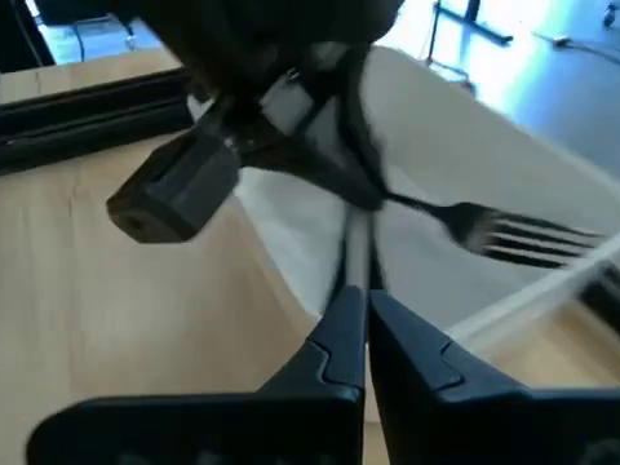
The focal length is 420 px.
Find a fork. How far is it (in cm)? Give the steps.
Pixel: (513, 238)
Opposite edges: (485, 255), (495, 210)
Size in pixels = √((495 − 485)² + (255 − 210)²) = 46 px
Real size ≈ 2.4 cm
Distance = focal length × real size ÷ size in pixels = 420 × 2.4 ÷ 46 = 21.9 cm
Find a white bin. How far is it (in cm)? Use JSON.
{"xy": [461, 156], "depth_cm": 25.8}
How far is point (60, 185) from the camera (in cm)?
30.0
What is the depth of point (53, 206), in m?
0.28
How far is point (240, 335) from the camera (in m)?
0.22
